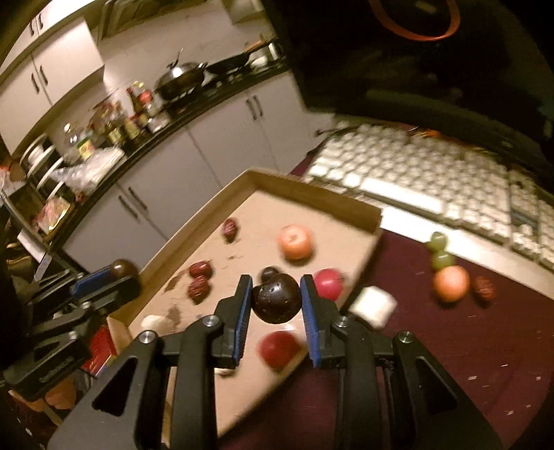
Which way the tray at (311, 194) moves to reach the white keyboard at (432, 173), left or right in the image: right.
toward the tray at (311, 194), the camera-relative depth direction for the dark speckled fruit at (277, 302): farther
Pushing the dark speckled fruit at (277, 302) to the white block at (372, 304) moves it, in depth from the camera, farther
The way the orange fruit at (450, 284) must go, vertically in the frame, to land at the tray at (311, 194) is up.
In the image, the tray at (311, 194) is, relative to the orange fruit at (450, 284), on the left.
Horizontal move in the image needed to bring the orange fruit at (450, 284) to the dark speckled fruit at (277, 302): left.
